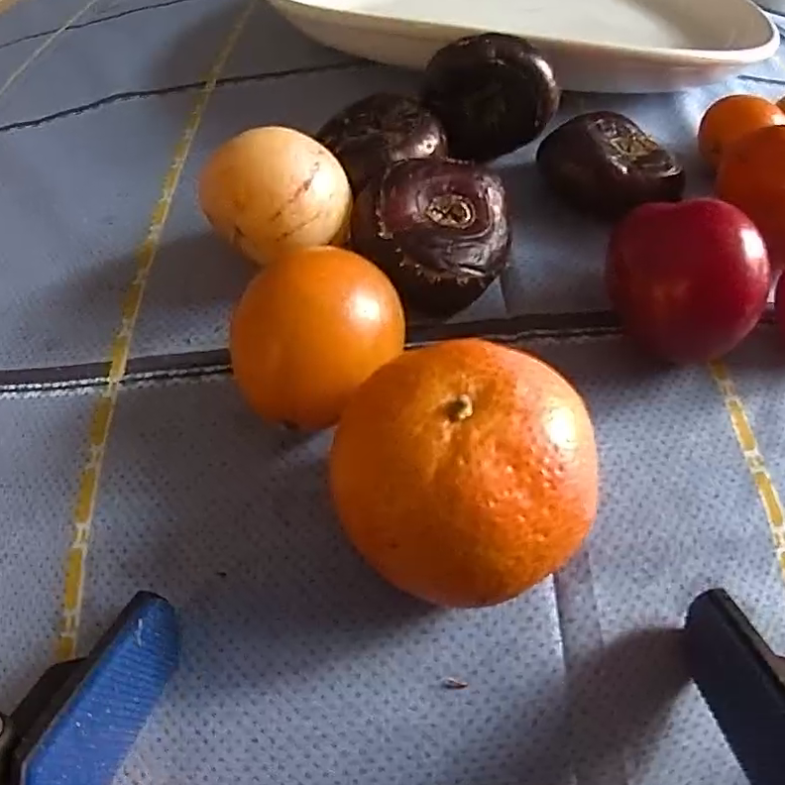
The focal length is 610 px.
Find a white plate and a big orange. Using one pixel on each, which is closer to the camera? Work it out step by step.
White plate: at (616, 17), depth ≈ 27.0 cm
Big orange: at (463, 460), depth ≈ 8.9 cm
Comparison: 8.9 < 27.0
Closer to the camera: big orange
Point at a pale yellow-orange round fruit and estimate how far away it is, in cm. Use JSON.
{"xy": [276, 191], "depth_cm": 13.4}
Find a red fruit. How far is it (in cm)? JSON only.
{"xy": [688, 268], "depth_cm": 12.3}
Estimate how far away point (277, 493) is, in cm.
12.8
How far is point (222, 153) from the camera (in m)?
0.138
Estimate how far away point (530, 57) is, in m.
0.160
